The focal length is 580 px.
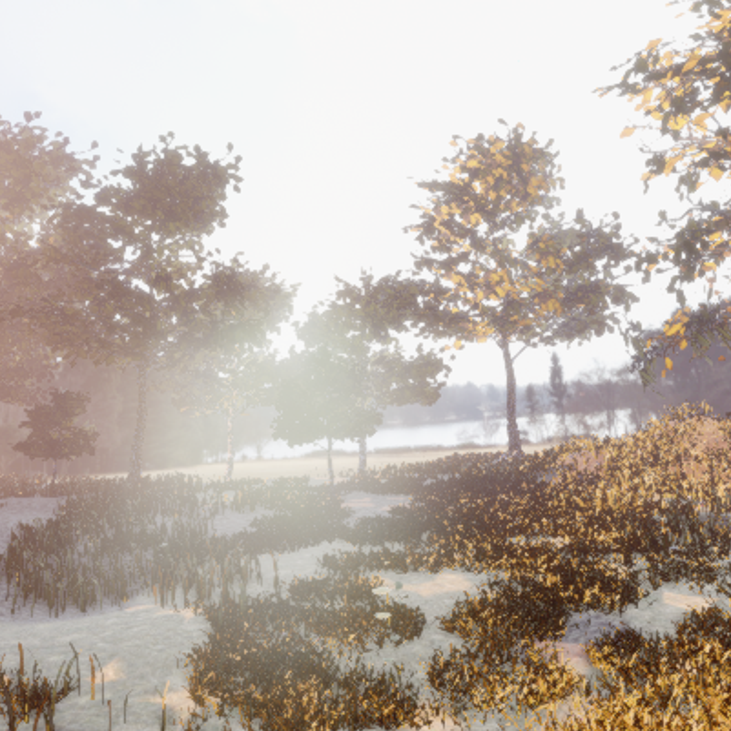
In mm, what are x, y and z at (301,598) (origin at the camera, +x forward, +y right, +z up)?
(17031, -1889, -6376)

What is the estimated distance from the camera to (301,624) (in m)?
14.8

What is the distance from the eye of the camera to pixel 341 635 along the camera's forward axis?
14605 mm

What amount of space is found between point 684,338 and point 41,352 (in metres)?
57.1

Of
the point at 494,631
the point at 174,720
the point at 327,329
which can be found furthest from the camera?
the point at 327,329

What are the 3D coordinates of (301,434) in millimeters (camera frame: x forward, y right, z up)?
(35729, -4033, -4012)

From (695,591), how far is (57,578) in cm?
1957

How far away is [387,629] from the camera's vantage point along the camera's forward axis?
1494 centimetres

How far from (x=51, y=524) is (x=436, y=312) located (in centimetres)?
3700

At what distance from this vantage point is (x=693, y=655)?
44.5 ft

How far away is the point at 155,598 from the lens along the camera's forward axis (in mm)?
17455

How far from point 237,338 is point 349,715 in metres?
35.4

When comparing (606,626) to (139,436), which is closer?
(606,626)

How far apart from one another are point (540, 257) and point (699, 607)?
38.9m

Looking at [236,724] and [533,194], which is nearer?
[236,724]

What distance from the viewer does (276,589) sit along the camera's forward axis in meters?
17.4

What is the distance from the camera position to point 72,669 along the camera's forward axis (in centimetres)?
1272

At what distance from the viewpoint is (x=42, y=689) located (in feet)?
36.6

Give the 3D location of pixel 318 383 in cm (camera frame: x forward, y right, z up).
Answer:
(3530, -301, -95)

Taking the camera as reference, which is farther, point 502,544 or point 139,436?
point 139,436

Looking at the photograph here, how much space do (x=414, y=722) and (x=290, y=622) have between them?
5212mm

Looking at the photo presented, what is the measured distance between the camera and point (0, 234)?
51.9 metres

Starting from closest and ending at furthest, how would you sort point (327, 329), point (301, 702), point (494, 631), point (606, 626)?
point (301, 702) → point (494, 631) → point (606, 626) → point (327, 329)
